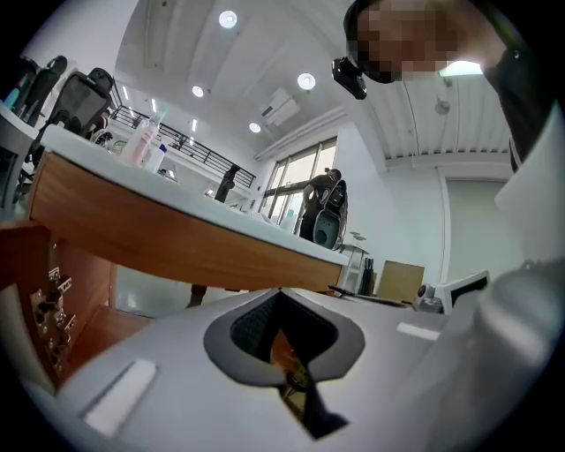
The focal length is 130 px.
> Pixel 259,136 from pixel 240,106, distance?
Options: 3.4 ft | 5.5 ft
5.5 ft
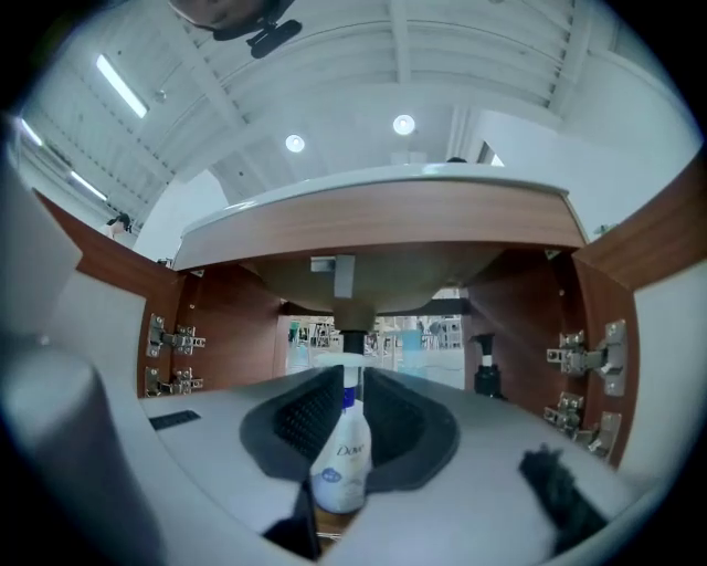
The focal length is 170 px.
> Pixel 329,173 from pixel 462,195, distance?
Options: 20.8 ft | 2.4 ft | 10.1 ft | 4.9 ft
20.8 ft
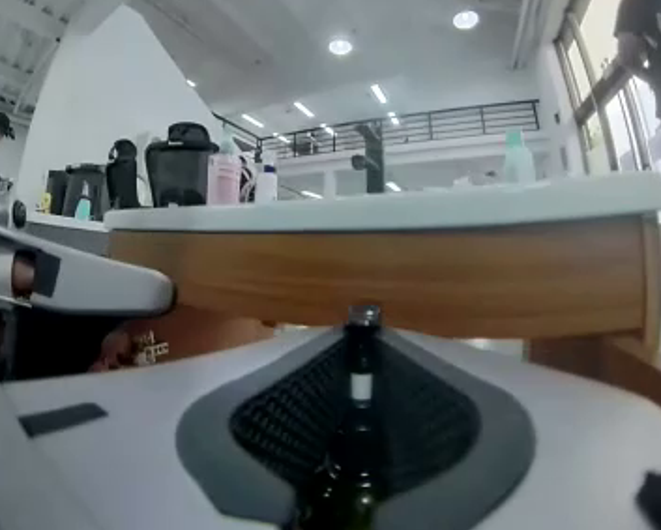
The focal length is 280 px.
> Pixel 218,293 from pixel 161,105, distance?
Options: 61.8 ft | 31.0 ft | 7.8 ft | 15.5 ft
15.5 ft
